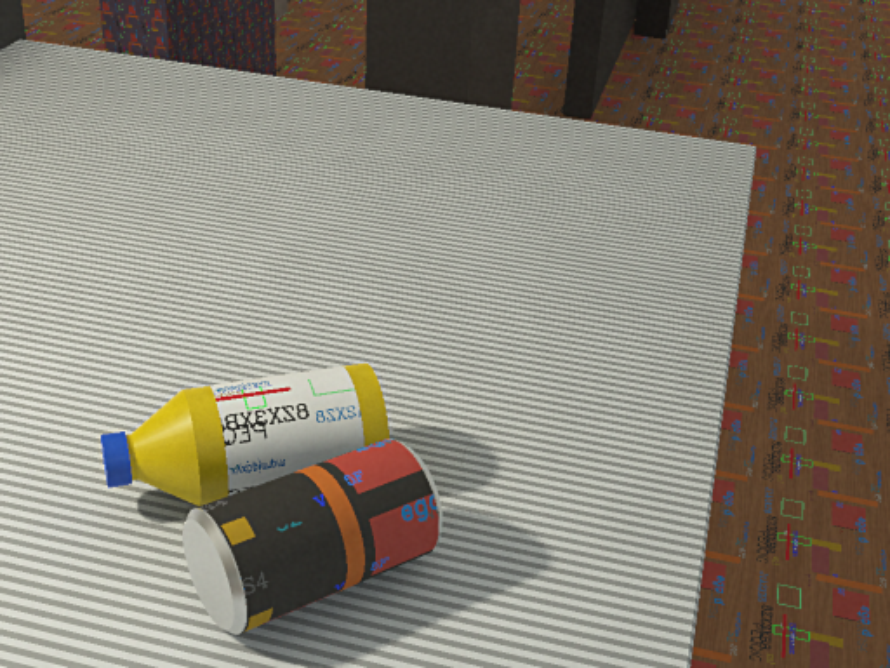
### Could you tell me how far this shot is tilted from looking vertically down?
58 deg

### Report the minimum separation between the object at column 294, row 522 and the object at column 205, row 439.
9 mm

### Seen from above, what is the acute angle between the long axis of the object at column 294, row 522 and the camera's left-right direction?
35 deg

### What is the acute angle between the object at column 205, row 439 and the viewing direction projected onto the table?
69 deg

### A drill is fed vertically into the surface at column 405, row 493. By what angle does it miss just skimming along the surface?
48 deg

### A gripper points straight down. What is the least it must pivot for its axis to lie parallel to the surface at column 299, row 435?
32 deg

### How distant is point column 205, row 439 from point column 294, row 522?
91 mm

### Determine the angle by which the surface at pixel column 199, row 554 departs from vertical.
0 deg

